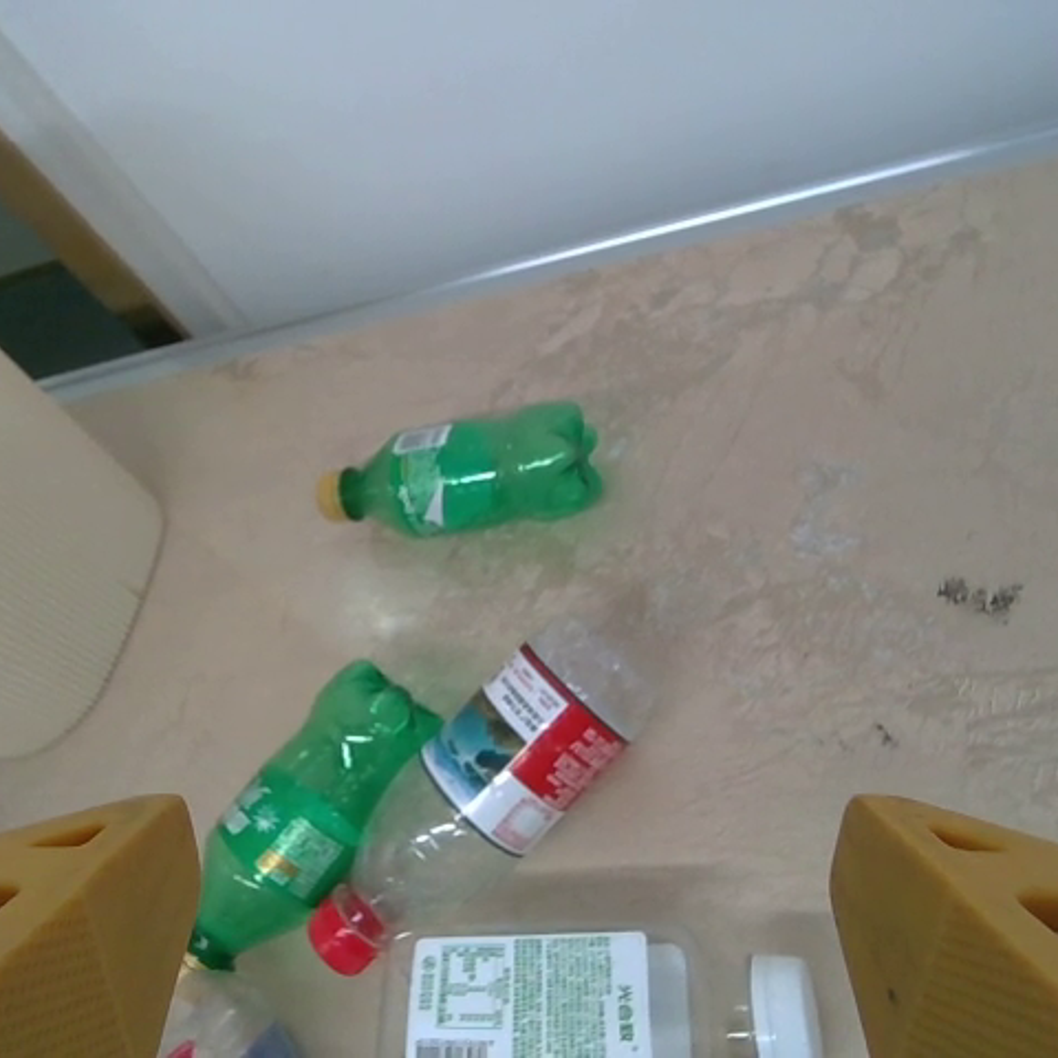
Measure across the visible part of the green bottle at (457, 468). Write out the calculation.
Actual span ≈ 5.7 cm
Edges: (451, 423), (466, 530)
Apparent span = √((466 − 451)² + (530 − 423)²) = 108 px
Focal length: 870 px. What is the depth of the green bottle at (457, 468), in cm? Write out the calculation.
Depth = focal length × actual span ÷ apparent span = 870 × 5.7 ÷ 108 = 45.9 cm
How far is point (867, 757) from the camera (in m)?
0.352
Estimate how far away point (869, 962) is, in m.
0.086
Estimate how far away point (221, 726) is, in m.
0.489
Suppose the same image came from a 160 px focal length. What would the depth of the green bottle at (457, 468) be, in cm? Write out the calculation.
Depth = focal length × actual span ÷ apparent span = 160 × 5.7 ÷ 108 = 8.4 cm
